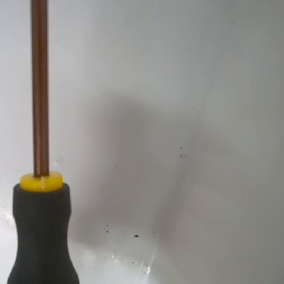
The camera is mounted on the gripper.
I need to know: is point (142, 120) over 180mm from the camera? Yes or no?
no

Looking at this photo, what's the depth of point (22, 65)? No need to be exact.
116mm

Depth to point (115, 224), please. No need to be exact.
137mm

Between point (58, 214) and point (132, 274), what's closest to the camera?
point (58, 214)

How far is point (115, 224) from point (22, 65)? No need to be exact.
97mm

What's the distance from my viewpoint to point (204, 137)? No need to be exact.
135mm

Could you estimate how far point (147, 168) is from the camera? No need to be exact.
134mm

